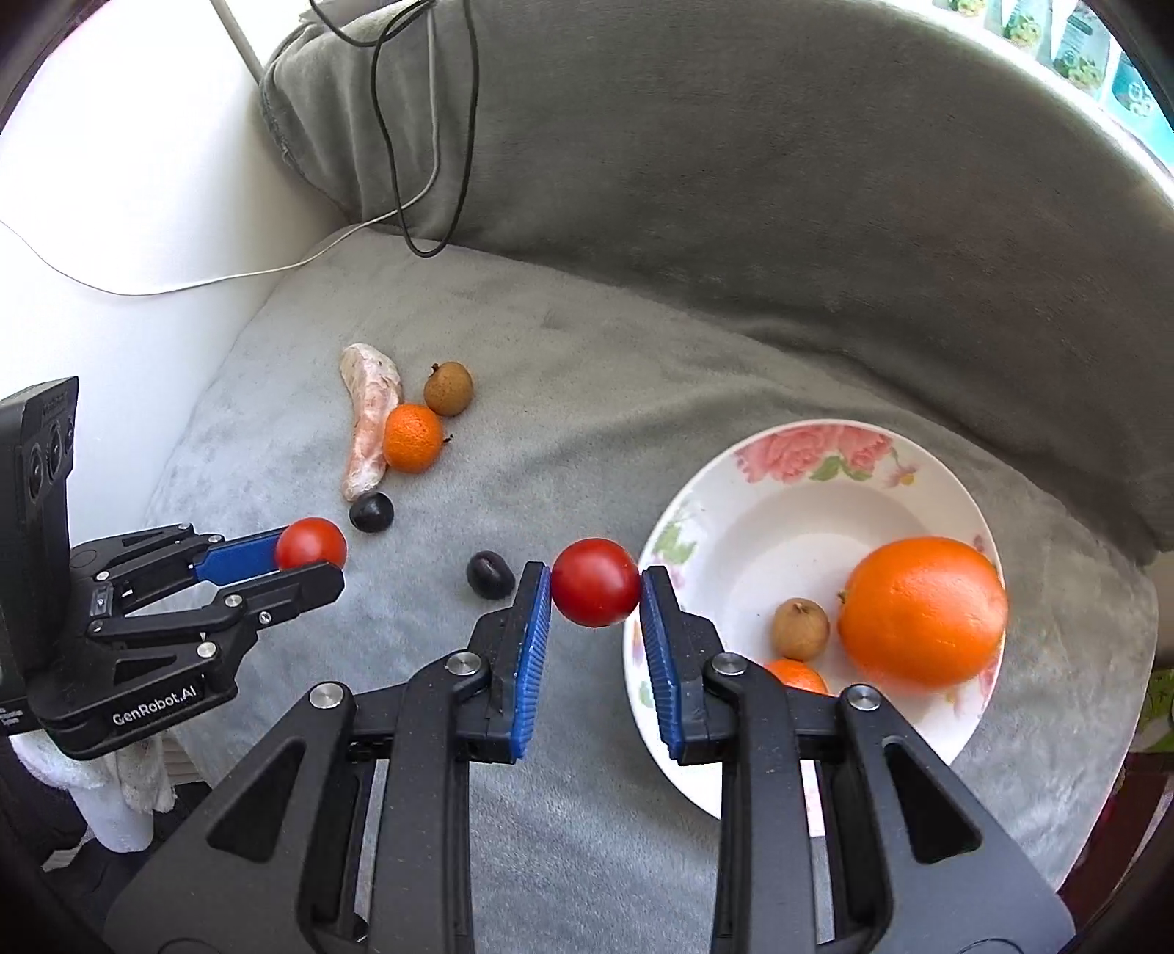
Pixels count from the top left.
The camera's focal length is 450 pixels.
### If the flowered plate at (776,521) were pushed sideways toward the image's middle, would it go right or left?
left

### If the picture were flipped upside down, would the small red tomato at (593,577) be below the small brown fruit at (450,382)?
no

